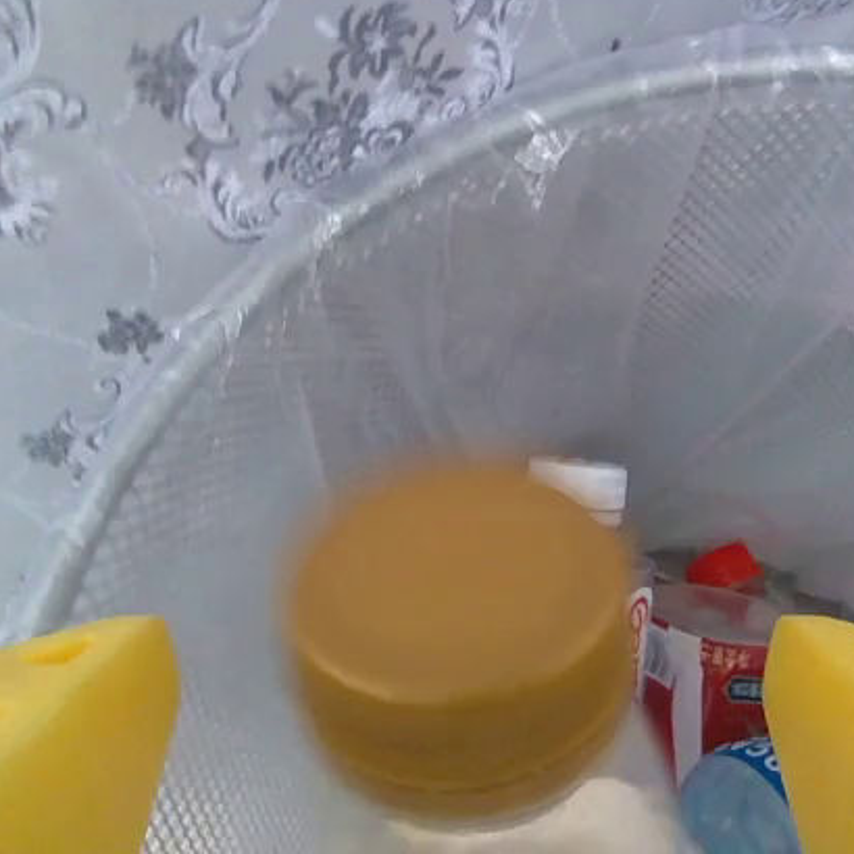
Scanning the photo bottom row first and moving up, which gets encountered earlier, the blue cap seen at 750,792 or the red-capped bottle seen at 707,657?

The blue cap

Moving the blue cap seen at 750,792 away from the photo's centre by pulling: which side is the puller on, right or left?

Right

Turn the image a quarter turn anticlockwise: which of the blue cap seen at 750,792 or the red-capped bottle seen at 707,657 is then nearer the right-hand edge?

The blue cap

